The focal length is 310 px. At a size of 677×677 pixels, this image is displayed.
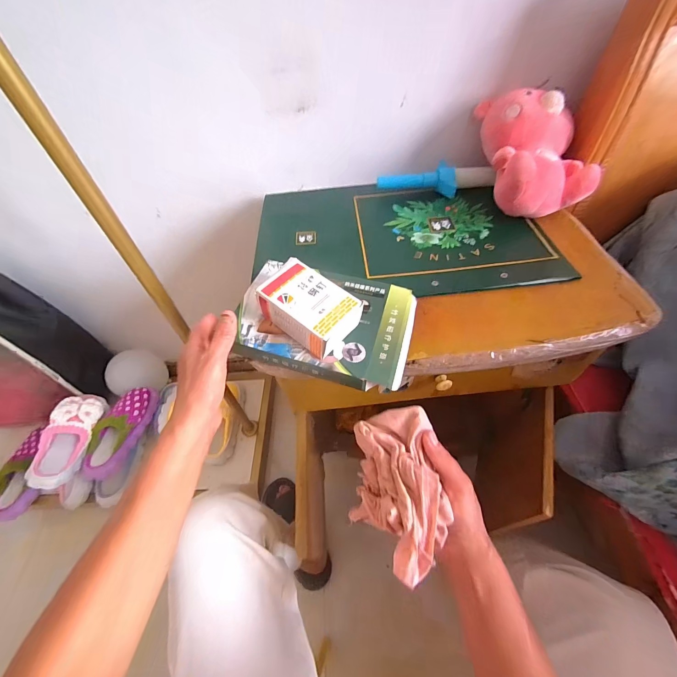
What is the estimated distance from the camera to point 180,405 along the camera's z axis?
0.310 metres

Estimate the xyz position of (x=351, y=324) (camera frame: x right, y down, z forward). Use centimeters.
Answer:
(1.6, -1.7, 39.6)

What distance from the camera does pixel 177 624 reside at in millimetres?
386

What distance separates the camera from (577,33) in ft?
1.481

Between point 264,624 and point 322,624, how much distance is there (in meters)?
0.435

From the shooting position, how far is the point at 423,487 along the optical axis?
0.982 feet

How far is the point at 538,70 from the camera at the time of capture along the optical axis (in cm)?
49.8

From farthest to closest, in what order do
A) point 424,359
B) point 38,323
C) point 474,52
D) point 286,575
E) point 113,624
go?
1. point 38,323
2. point 474,52
3. point 286,575
4. point 424,359
5. point 113,624

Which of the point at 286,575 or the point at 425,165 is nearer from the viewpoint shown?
the point at 286,575

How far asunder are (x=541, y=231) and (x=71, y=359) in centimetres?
117.6

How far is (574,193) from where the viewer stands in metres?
0.478

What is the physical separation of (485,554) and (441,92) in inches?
28.68

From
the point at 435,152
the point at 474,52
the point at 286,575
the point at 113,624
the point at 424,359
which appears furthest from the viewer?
the point at 435,152

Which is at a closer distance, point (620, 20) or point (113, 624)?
point (113, 624)

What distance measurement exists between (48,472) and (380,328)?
90.0 centimetres

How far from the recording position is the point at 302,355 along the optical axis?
37.0 cm

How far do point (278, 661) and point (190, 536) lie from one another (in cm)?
19.1

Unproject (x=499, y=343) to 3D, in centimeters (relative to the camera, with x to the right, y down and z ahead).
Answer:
(20.3, 0.7, 38.9)

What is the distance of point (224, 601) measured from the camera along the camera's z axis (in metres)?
0.406

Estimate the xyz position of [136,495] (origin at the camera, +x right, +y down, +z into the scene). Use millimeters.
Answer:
(-181, 140, 277)

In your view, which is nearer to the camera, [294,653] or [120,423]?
[294,653]

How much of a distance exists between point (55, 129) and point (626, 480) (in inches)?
32.91

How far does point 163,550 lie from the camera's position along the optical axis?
0.920ft
